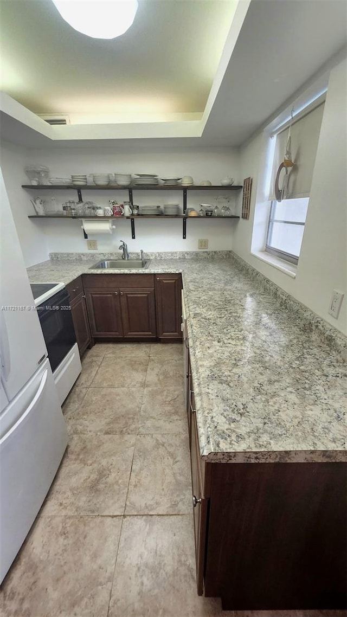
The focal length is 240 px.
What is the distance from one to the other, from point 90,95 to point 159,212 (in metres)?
1.12

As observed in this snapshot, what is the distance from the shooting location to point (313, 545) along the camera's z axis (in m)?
0.78

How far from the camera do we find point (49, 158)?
2668 millimetres

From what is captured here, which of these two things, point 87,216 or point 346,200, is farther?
point 87,216

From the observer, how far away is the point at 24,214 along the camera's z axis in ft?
8.45

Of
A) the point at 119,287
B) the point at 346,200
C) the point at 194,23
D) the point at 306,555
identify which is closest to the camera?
the point at 306,555

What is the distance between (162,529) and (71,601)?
1.42 ft

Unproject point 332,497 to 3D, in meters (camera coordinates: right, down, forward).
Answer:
(0.47, 0.56, 0.71)

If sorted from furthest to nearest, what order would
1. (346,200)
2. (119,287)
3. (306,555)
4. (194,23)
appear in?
(119,287)
(194,23)
(346,200)
(306,555)

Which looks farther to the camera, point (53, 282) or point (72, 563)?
point (53, 282)

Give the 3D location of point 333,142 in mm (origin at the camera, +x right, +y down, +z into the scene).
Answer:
(720, -744, 1073)

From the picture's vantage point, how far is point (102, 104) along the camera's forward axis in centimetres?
221

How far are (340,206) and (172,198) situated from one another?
211 cm

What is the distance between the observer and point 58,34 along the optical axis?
1315 mm

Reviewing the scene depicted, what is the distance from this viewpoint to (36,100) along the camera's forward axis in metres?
2.11

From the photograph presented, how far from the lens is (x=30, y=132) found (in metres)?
2.07

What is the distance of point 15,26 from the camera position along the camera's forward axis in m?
1.27

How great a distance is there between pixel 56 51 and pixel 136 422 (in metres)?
2.47

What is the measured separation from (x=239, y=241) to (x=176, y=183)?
93 cm

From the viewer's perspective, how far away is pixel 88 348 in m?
2.71

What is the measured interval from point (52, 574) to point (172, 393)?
3.95 feet

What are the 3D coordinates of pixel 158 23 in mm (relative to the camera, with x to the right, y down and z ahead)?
(-81, -1487, 1244)
